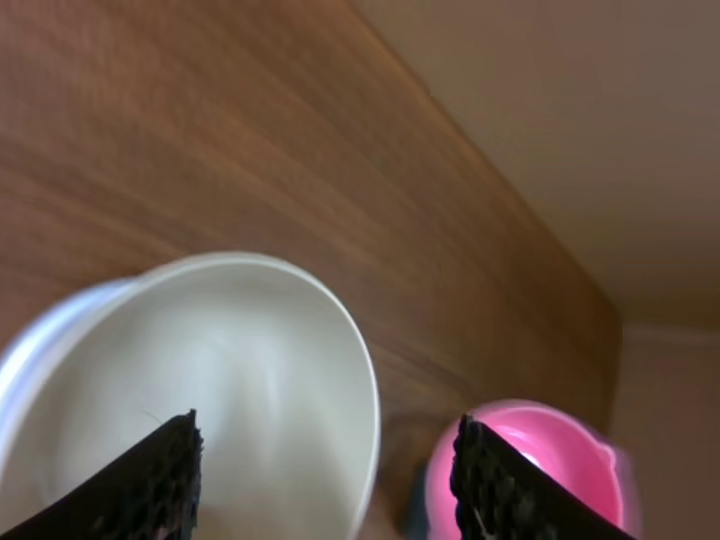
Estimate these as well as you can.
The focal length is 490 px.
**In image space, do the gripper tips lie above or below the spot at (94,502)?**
In the image, the gripper tips are above the spot at (94,502).

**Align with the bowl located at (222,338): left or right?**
I'm going with left.

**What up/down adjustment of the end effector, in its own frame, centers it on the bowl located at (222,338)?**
Move 6.9 centimetres down.

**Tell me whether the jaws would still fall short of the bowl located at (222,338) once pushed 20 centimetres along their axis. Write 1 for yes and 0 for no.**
0

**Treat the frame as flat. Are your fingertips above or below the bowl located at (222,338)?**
In the frame, the fingertips are below the bowl located at (222,338).

